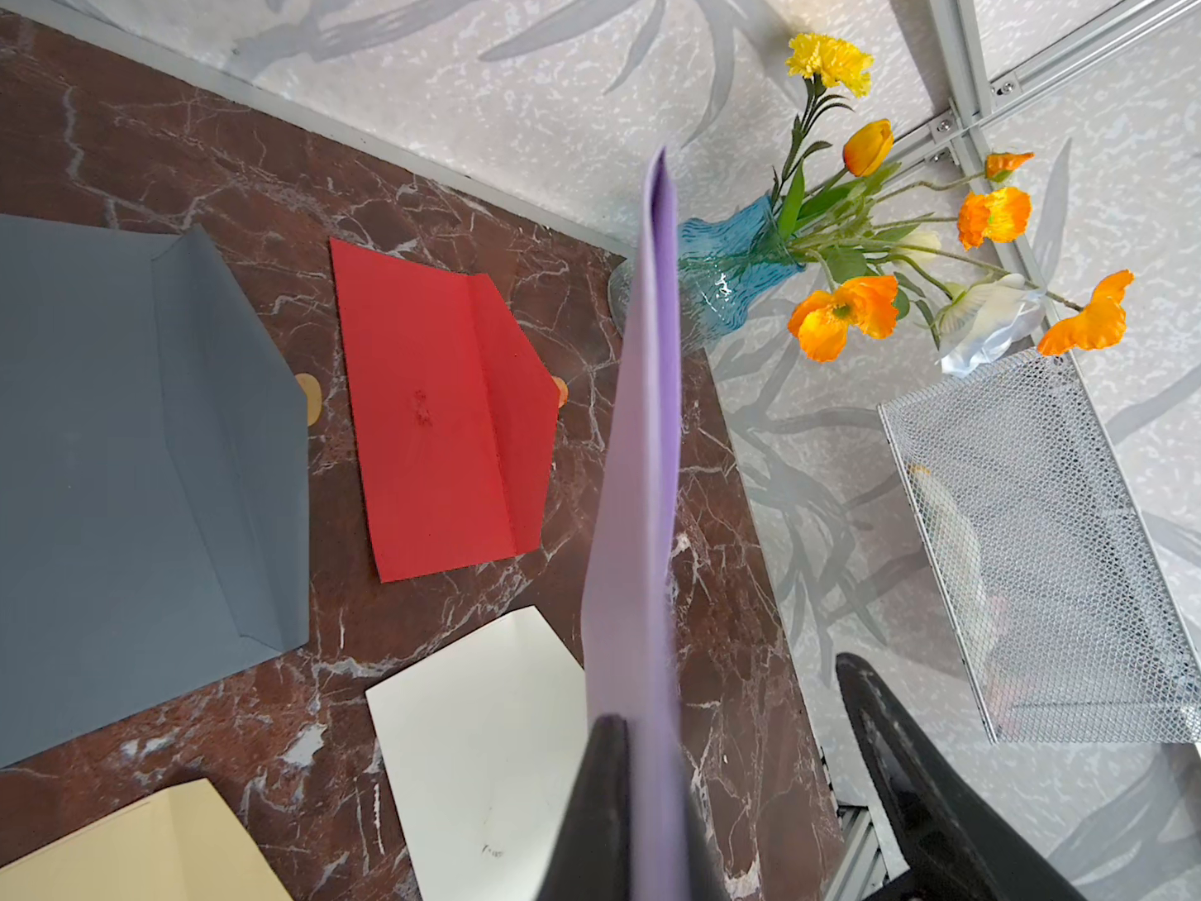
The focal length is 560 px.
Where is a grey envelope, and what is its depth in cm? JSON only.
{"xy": [93, 402], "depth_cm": 25.9}
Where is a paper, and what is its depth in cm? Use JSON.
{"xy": [479, 718], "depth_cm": 36.1}
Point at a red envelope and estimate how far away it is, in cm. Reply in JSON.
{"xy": [451, 384], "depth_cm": 42.3}
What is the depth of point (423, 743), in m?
0.328
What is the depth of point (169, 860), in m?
0.234
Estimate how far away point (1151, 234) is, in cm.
57.5
